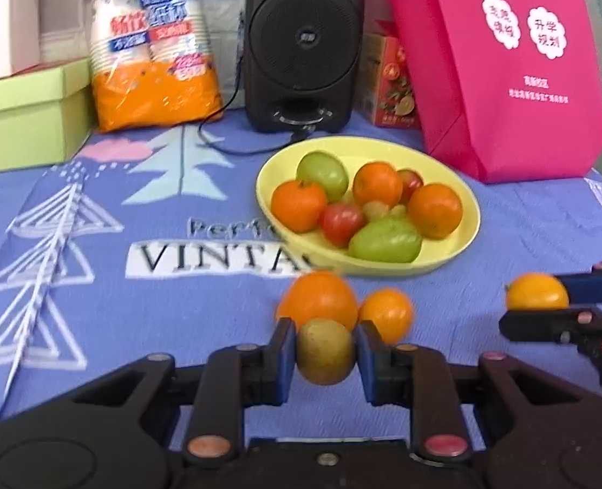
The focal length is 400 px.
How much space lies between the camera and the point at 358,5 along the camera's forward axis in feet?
1.229

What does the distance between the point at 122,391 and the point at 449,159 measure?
37.9cm

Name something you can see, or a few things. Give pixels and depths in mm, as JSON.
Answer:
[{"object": "pink tote bag", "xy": [489, 35], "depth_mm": 364}, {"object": "black speaker", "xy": [303, 31], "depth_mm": 377}, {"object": "brownish-green round fruit", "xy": [326, 358], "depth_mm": 142}]

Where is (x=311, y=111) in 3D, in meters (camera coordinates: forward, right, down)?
(0.439, 0.011, -0.150)

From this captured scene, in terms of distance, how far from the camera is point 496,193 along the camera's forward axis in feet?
1.180

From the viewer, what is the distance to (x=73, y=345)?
19.3 centimetres

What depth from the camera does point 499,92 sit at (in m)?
0.372

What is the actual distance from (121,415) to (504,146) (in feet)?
1.375

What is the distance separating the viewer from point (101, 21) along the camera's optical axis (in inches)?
13.77

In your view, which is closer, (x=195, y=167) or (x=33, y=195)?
(x=33, y=195)

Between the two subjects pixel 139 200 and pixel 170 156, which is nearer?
pixel 139 200

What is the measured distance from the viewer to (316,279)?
21.4 centimetres

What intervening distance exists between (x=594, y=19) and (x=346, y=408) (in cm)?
84.9

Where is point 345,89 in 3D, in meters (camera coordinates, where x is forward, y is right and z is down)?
(0.424, 0.048, -0.172)

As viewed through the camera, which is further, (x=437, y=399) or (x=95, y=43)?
(x=95, y=43)

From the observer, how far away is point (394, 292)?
221 millimetres

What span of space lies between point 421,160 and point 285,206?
6.50 inches

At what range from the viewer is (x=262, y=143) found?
1.360ft
